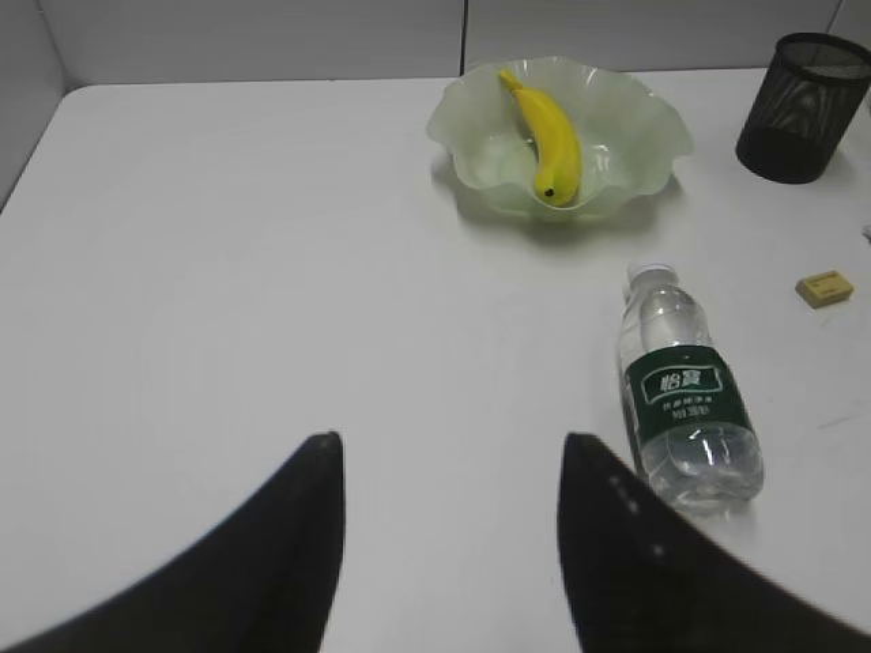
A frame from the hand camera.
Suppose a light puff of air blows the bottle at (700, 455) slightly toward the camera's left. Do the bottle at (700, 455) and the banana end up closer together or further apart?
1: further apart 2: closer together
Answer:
2
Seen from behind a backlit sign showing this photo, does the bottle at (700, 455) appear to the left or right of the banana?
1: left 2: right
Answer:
1
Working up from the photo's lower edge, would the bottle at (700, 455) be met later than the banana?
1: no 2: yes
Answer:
1
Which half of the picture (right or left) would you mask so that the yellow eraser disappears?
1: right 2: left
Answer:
1
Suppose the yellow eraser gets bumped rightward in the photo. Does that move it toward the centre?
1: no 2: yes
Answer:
1
